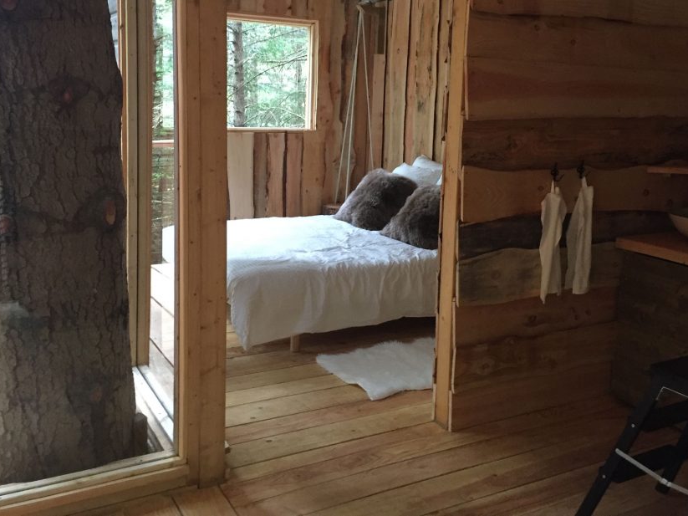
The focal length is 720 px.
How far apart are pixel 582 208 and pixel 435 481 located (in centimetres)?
129

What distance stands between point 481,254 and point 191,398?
1266 mm

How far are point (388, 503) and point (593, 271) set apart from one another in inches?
55.5

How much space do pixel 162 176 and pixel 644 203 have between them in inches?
84.4

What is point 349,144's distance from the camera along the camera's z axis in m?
6.36

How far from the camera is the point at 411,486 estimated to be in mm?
2642

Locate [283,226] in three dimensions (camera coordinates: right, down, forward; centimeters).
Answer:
(-42, -22, 502)

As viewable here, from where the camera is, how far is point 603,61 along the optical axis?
3.01 meters

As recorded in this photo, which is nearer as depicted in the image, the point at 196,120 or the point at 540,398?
the point at 196,120

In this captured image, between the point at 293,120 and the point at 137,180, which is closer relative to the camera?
the point at 137,180

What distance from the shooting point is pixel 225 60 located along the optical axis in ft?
7.67

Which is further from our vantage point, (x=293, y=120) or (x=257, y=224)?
(x=293, y=120)

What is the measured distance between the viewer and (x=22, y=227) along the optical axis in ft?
7.29

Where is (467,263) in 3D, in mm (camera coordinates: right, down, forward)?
(496, 20, 2894)

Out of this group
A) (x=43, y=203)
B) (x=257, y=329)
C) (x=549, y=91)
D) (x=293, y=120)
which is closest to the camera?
(x=43, y=203)

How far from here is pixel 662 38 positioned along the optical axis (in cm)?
315

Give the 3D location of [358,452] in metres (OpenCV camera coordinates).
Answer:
(0.06, 0.78, 2.90)

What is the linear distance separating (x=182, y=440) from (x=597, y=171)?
79.5 inches

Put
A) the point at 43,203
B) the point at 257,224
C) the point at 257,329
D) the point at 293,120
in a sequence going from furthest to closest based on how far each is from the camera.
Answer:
the point at 293,120
the point at 257,224
the point at 257,329
the point at 43,203

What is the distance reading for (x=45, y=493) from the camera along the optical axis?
91.3 inches

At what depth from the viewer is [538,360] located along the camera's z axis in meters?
3.20

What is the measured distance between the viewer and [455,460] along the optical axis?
9.31 feet

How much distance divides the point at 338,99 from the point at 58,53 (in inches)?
168
